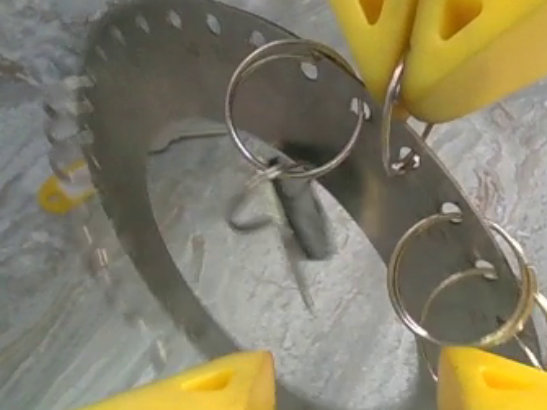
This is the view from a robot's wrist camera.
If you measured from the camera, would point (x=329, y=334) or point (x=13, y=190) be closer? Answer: Point (x=329, y=334).
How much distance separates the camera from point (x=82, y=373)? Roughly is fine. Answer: Approximately 10 in.
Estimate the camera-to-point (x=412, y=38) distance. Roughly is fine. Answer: Approximately 3 in.
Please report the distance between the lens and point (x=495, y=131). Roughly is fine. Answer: Approximately 13 in.
